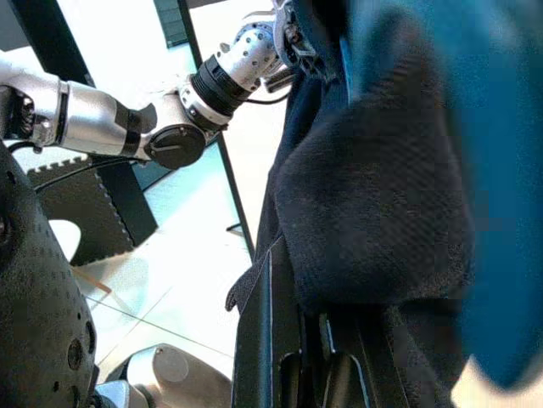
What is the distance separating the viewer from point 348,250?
2.52 inches

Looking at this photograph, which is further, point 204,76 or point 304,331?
point 204,76

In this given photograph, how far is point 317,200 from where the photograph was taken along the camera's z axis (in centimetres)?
6.8

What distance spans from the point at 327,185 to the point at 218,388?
1.288 ft

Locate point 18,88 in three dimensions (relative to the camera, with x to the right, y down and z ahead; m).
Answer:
(-0.216, -0.092, 0.285)

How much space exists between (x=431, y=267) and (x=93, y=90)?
1.164 feet

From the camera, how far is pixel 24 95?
11.37 inches

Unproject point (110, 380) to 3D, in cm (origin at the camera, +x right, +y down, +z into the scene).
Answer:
(-18.2, 20.4, 37.6)

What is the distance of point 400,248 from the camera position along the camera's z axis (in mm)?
65

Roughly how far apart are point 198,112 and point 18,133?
16.3cm

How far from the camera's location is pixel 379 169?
60 millimetres

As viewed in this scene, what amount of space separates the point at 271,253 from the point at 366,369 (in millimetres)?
29

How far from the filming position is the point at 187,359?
1.254ft

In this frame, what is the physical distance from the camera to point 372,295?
65 mm

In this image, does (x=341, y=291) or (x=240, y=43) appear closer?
(x=341, y=291)

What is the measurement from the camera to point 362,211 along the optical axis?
0.06 m

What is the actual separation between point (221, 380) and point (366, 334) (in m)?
0.39

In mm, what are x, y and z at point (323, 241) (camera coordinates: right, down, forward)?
(10, 9, 67)

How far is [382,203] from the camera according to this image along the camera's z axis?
0.197 ft

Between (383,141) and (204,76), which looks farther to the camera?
(204,76)
